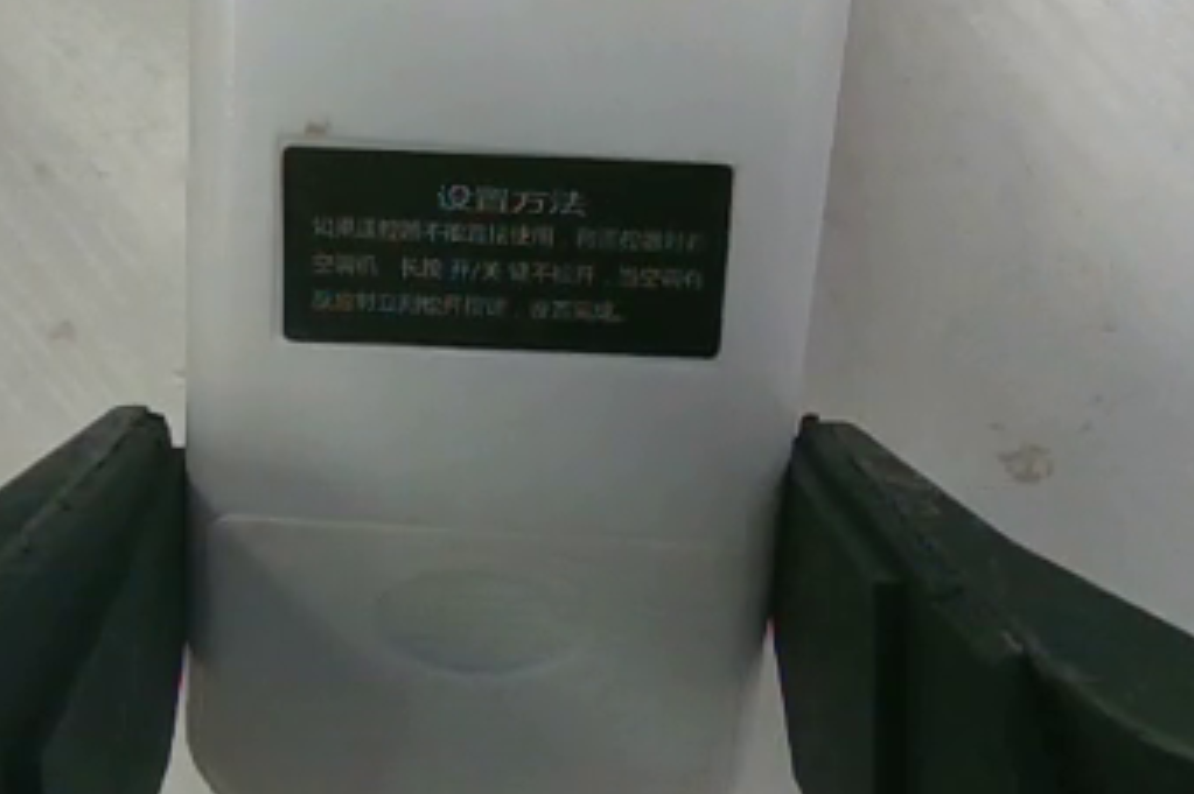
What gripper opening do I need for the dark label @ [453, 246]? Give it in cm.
1.6 centimetres
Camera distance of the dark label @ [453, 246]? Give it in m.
0.128 metres
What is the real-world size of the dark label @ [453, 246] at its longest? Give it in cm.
3.7 centimetres
